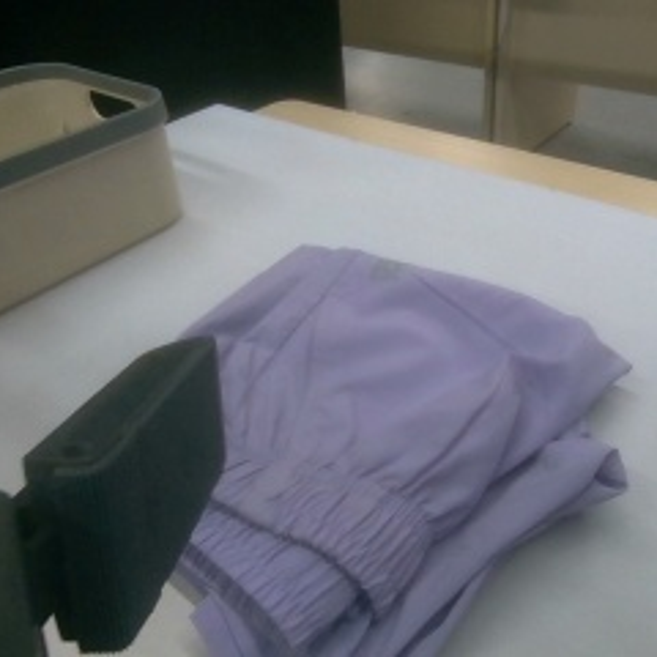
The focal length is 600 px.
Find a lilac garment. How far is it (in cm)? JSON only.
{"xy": [403, 376], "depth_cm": 28.8}
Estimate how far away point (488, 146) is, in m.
0.579
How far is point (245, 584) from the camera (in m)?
0.192
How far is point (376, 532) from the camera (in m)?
0.205
